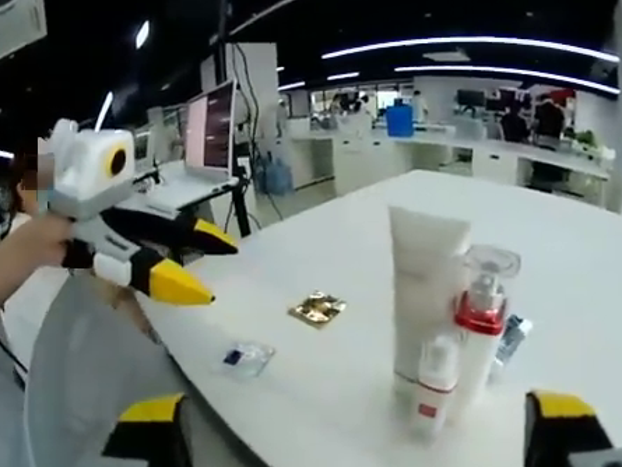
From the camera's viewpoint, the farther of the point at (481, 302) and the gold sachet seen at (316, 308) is the gold sachet seen at (316, 308).
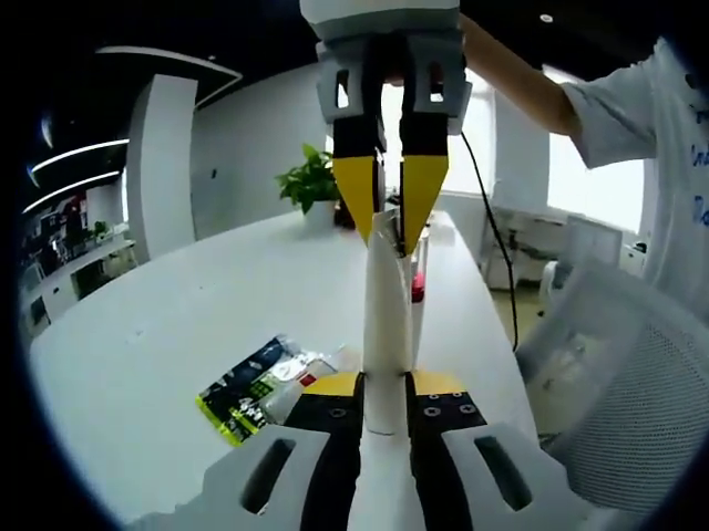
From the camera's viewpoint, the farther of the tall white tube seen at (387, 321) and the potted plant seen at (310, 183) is the potted plant.
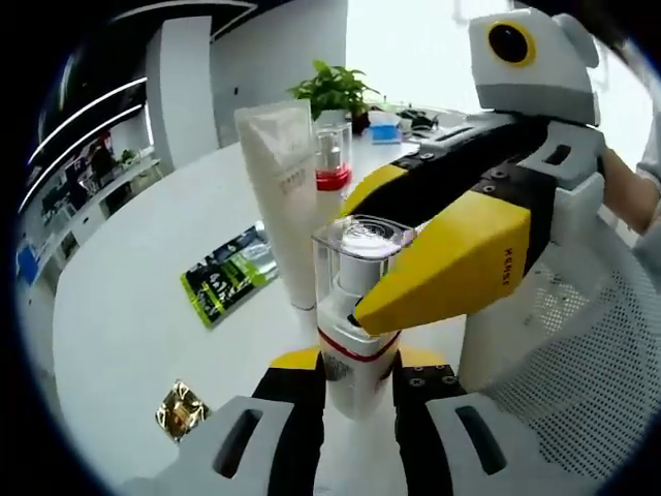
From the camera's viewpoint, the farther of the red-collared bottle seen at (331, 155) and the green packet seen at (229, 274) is the green packet.
